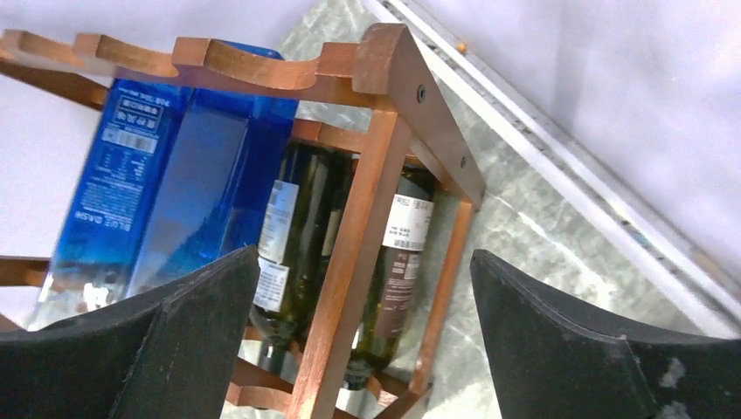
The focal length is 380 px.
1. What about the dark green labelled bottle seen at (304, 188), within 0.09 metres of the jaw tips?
No.
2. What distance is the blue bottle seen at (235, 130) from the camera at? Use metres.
0.267 metres.
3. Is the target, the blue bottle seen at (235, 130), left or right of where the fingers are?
Left.
